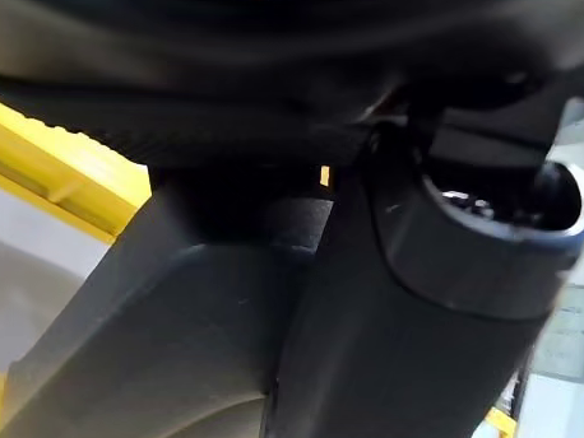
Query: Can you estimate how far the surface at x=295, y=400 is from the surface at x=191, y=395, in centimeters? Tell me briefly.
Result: That's roughly 2.7cm.
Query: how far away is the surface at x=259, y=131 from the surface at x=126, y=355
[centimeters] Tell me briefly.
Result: About 5.7cm apart.
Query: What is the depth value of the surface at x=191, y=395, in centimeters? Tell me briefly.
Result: 8.4cm.
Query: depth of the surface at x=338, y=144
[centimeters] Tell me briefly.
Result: Depth: 6.7cm.
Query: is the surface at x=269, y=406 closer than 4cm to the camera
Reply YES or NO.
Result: NO
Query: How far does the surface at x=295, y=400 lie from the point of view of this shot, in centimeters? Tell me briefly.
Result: About 7.2cm.
